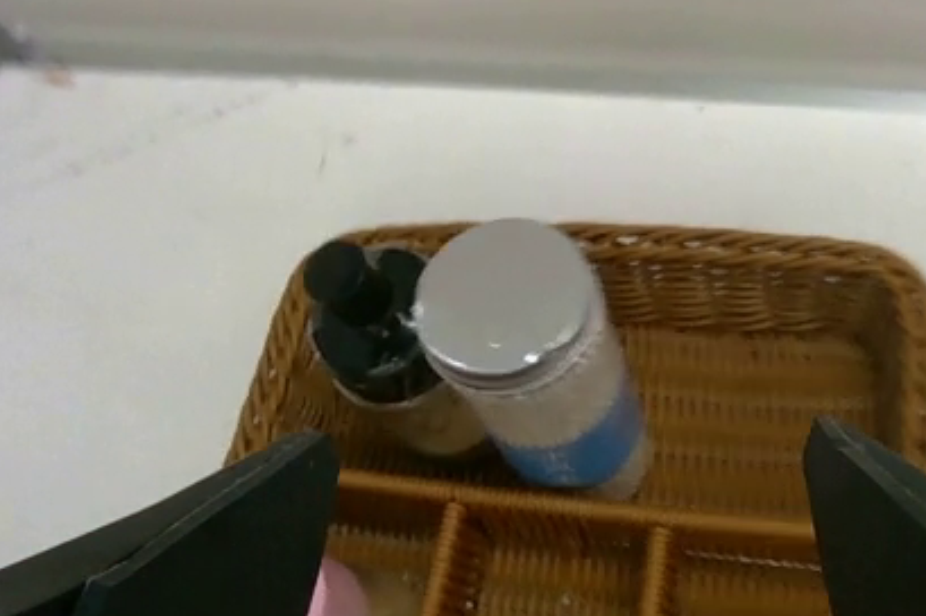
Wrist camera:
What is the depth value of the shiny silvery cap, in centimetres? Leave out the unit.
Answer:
28.0
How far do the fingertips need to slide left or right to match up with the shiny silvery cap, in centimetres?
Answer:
left 2.3
